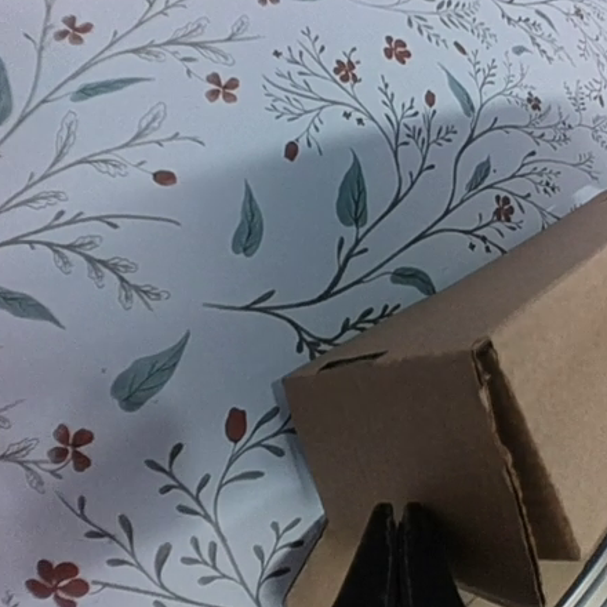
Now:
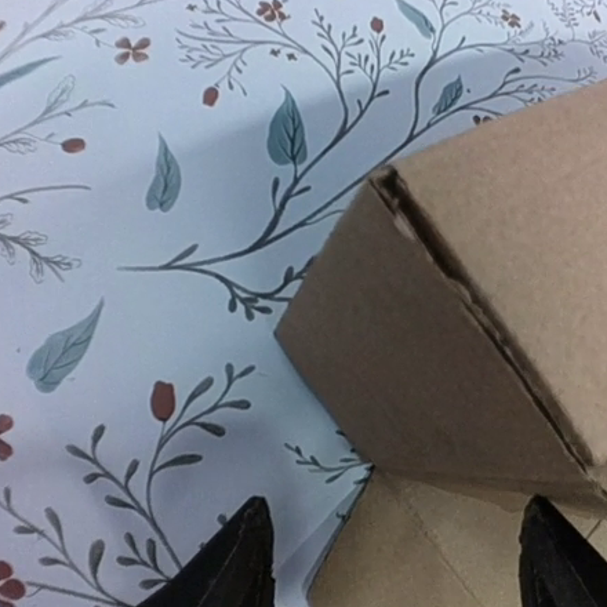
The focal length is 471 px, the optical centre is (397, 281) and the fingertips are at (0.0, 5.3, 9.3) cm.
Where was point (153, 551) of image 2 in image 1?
[214, 552]
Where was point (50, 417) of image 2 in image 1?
[131, 434]
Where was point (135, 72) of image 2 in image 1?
[225, 112]
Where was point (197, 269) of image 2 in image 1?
[273, 313]
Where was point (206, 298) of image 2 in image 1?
[278, 339]
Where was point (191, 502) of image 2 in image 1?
[249, 511]
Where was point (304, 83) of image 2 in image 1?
[368, 149]
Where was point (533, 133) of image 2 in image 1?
[580, 292]
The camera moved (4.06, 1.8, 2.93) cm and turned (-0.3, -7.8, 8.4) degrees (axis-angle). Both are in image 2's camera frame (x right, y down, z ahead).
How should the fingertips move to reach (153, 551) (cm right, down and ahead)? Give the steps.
Same point in image 1: (214, 552)
Lens distortion: too large to triangulate
Depth by eye ≈ 10.7 cm
Right of the camera ≈ -6.9 cm
Down from the camera ≈ 7.7 cm
Offset = (right, down, depth) − fingertips = (-6.9, 7.7, 10.7) − (0.0, 5.3, 9.3) = (-6.9, 2.4, 1.4) cm
Would the fingertips close on that exact spot? no
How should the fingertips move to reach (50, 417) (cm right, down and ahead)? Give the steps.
Same point in image 1: (131, 434)
Lens distortion: too large to triangulate
Depth by eye ≈ 10.3 cm
Right of the camera ≈ -9.7 cm
Down from the camera ≈ 3.8 cm
Offset = (right, down, depth) − fingertips = (-9.7, 3.8, 10.3) − (0.0, 5.3, 9.3) = (-9.7, -1.5, 1.0) cm
Would the fingertips close on that exact spot? no
